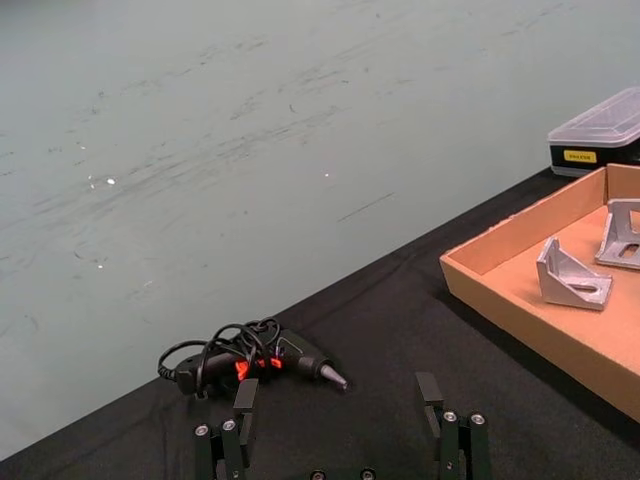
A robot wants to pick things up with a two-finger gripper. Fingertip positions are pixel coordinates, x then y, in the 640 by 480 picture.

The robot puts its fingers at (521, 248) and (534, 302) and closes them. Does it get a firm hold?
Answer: No

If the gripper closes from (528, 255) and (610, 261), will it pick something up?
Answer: No

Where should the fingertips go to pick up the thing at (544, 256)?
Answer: [[546, 306], [583, 257]]

